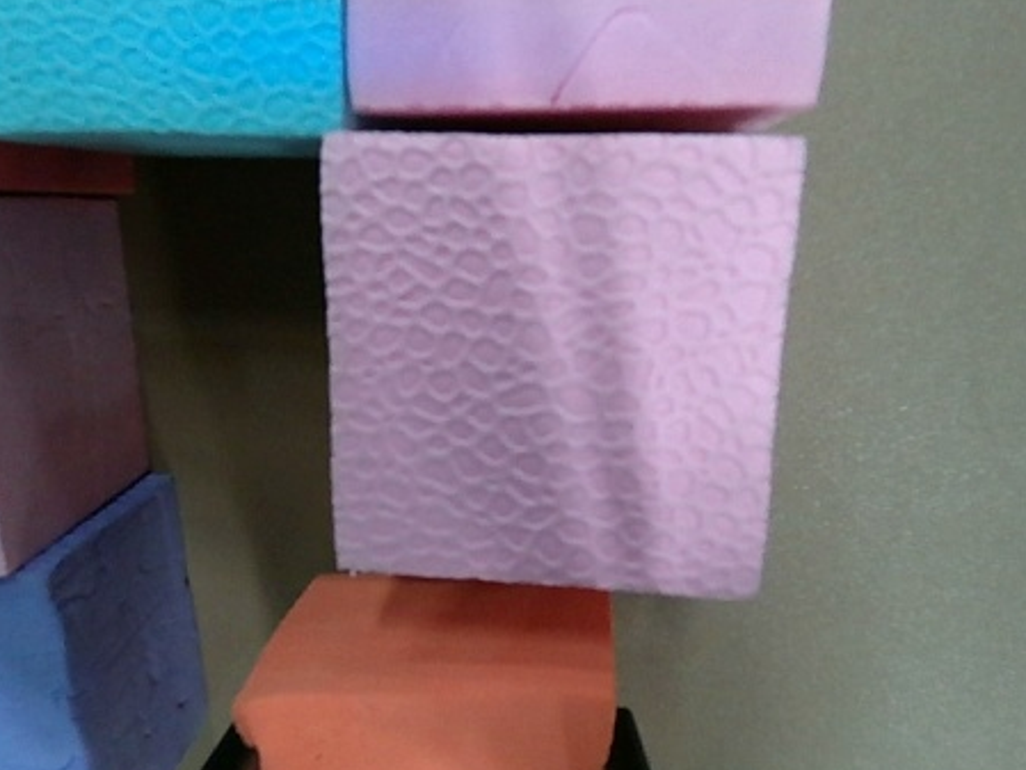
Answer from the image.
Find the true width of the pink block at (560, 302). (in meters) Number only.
0.057
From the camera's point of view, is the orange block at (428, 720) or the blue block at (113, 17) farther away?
orange block
